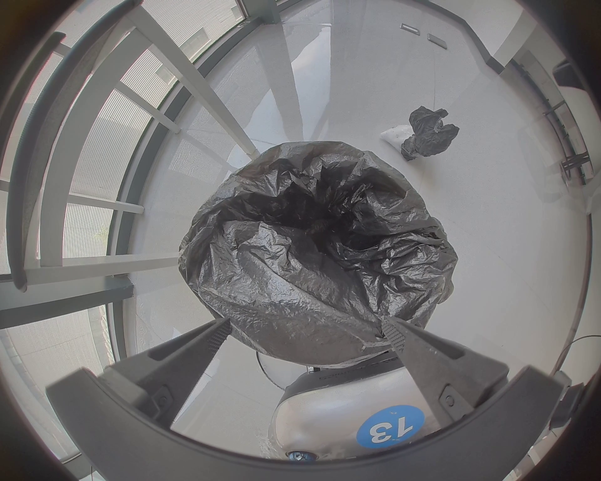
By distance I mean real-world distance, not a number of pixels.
**Question:** Tell me the distance between pixel (x=396, y=312) and pixel (x=297, y=166).
**Answer:** 0.170 meters

**Question:** Calculate the distance from pixel (x=273, y=114) to pixel (x=361, y=295).
**Answer:** 0.517 meters

**Question:** From where this photo was taken, how far away is pixel (x=418, y=214)?
**Answer:** 0.128 meters

**Question:** is pixel (x=297, y=166) nearer to camera compared to pixel (x=432, y=194)
Answer yes or no.
**Answer:** yes

**Question:** Give me the range from the camera to pixel (x=381, y=141).
**Answer:** 0.365 meters

**Question:** Pick the nearer of pixel (x=273, y=114) and pixel (x=361, y=295).
**Answer:** pixel (x=361, y=295)

**Question:** Tell me if pixel (x=396, y=312) is nearer to the camera than 0.3 meters. Answer yes or no.
**Answer:** yes

